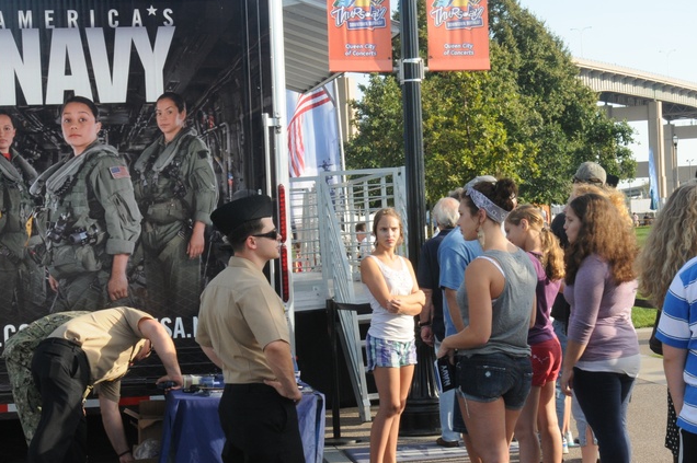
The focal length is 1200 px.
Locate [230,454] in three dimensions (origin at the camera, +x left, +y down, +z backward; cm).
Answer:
(57, 108, -580)

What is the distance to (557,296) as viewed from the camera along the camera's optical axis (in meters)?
7.78

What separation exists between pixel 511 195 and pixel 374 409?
5776 mm

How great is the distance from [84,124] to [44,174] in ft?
1.42

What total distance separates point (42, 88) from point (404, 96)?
10.3 ft

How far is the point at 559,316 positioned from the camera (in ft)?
25.1

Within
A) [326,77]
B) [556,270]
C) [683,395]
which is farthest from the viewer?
[326,77]

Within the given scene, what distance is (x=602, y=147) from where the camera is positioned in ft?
197

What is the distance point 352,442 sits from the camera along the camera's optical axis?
31.6ft

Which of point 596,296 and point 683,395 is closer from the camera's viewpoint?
point 683,395

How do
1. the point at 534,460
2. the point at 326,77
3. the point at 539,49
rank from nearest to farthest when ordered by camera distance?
the point at 534,460 < the point at 326,77 < the point at 539,49

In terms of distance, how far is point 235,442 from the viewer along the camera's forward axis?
18.8 feet

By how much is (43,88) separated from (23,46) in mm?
304

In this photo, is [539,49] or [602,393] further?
[539,49]

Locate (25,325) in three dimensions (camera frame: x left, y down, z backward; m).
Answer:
(2.17, 0.64, -8.20)

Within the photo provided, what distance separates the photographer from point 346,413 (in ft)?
37.2

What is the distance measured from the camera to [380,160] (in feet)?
151

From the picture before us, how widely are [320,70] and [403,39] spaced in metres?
5.74

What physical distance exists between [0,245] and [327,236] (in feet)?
11.9

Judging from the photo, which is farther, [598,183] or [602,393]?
[598,183]

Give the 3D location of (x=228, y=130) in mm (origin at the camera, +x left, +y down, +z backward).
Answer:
(818, -688, -8323)

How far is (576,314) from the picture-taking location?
6453 millimetres

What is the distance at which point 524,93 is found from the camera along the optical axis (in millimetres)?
58189
